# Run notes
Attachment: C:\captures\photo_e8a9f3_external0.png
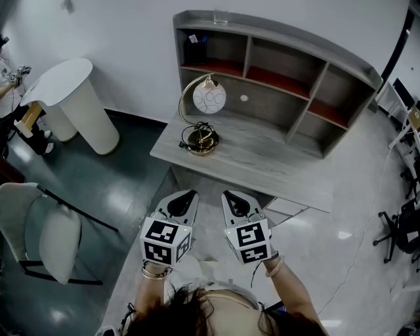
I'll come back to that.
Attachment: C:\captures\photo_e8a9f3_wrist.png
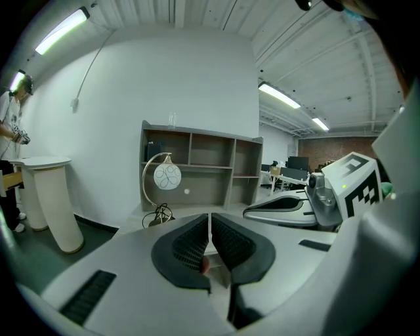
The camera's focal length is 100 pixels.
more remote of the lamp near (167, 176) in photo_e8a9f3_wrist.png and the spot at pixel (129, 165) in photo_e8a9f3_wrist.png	the spot at pixel (129, 165) in photo_e8a9f3_wrist.png
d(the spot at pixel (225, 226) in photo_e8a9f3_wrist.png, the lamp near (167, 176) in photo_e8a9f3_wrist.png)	39.0cm
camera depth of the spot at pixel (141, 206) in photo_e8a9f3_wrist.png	55.9cm
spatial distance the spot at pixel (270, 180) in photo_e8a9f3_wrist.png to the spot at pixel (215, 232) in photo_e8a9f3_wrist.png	417.3cm
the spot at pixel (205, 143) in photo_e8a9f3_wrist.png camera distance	75.2cm
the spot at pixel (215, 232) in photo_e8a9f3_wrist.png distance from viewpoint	7.8cm
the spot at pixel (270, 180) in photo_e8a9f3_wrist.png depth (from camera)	347.1cm
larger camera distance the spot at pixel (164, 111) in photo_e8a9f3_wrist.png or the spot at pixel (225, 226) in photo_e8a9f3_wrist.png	the spot at pixel (164, 111) in photo_e8a9f3_wrist.png
